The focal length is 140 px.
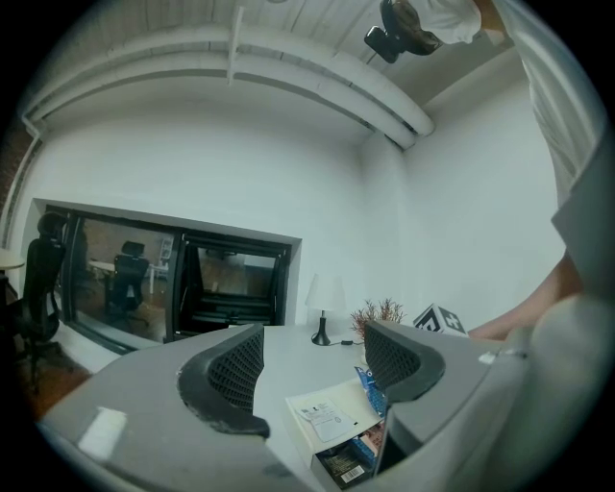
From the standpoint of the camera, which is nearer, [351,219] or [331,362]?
[331,362]

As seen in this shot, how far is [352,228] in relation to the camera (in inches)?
46.74

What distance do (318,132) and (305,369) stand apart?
1814mm

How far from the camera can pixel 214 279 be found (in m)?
1.31

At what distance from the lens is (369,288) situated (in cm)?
109.3

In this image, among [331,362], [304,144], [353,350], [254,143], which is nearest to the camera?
[331,362]

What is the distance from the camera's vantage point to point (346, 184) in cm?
124.7

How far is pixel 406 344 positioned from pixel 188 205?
1.11 m

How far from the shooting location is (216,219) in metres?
0.81

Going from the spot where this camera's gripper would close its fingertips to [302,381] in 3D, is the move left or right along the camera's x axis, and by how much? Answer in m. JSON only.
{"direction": "left", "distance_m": 0.030}

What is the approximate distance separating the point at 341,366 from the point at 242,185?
114.4cm

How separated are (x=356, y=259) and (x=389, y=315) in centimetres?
71.1

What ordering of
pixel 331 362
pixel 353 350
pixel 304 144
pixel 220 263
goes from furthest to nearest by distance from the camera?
pixel 220 263
pixel 304 144
pixel 353 350
pixel 331 362

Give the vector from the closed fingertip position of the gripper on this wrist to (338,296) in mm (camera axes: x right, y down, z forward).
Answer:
(136, 189, 563)

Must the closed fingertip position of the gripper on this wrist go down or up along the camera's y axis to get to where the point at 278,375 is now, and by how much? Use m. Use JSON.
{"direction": "down", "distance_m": 0.376}

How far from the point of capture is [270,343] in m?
0.61

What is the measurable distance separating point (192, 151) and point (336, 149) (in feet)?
4.20

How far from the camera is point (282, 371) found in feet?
1.33

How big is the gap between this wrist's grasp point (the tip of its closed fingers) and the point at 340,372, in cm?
52.1

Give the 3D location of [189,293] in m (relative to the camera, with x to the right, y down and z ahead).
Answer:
(-1.071, 0.424, 1.052)

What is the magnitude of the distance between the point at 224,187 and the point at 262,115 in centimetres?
84.5

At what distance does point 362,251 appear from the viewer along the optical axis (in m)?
1.19

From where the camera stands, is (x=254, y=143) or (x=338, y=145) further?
(x=338, y=145)

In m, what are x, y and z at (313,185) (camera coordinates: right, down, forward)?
(0.038, -0.490, 1.115)

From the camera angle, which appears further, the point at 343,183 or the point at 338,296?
the point at 343,183

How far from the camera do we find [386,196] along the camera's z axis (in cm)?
104.2

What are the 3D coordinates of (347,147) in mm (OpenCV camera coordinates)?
(414, -1071, 1357)
